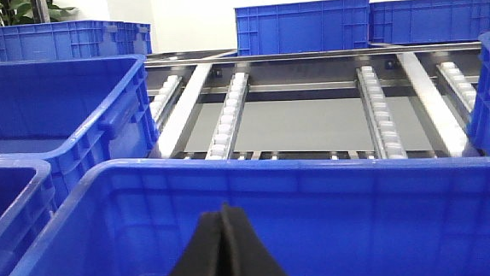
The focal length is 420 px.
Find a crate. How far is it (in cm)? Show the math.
Location: (329, 25)
Opposite edges: (237, 31), (368, 22)
Size in pixels = √((368 - 237)² + (31 - 22)²) = 131 px
Real size ≈ 37.1 cm
Depth = focal length · real size / size in pixels = 420 · 37.1 / 131 = 118.9 cm
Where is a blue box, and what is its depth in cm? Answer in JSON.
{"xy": [66, 40], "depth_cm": 137.7}
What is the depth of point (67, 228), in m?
0.37
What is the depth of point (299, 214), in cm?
41.5
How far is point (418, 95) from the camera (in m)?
0.74
